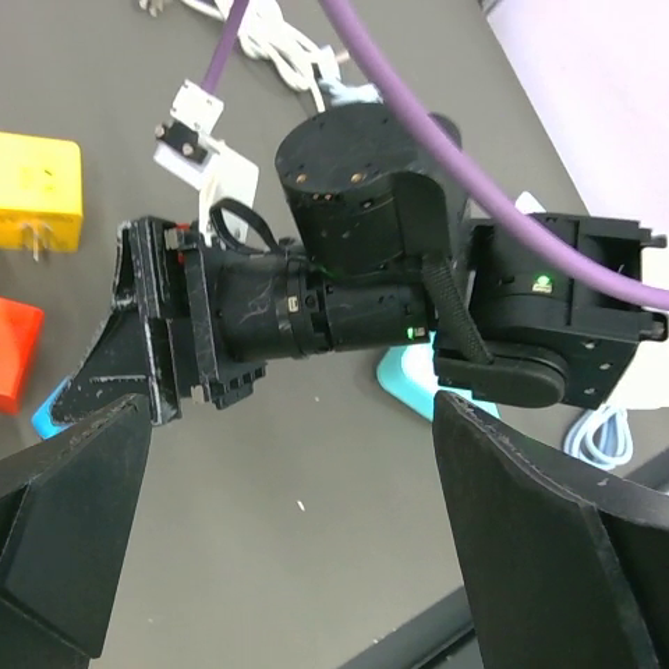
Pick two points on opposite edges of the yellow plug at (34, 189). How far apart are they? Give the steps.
Physical span ≈ 8.0 cm
Edges: (34, 137), (34, 250)
Apparent span = 250 − 137 = 113 px
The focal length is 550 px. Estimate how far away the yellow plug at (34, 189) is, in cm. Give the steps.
Depth = focal length × physical span / apparent span = 550 × 8.0 / 113 = 38.9 cm
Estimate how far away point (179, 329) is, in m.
0.275
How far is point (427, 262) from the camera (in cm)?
22.2
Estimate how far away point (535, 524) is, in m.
0.084
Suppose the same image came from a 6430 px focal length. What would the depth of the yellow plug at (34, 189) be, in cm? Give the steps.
Depth = focal length × physical span / apparent span = 6430 × 8.0 / 113 = 455.2 cm
